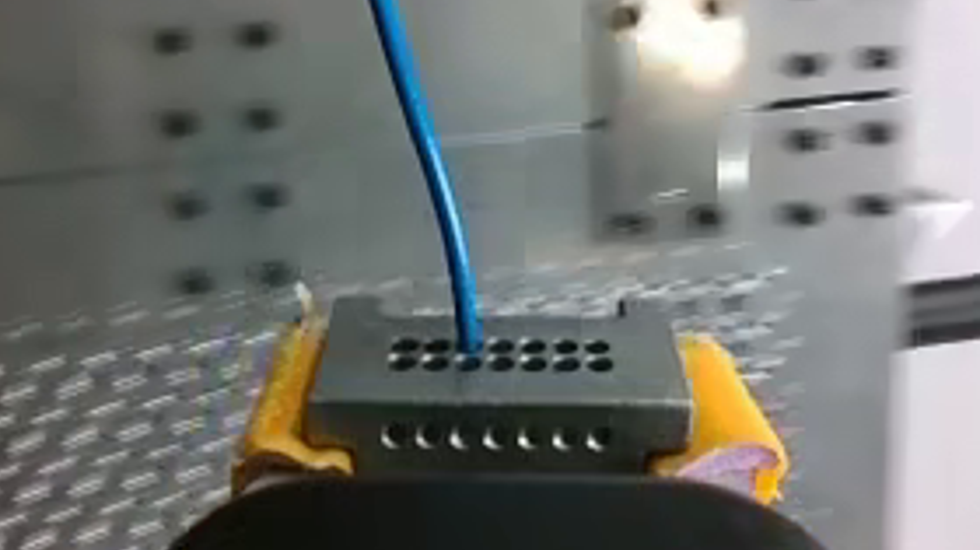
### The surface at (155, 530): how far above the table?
It's 0 mm up.

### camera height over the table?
The camera is at 399 mm.

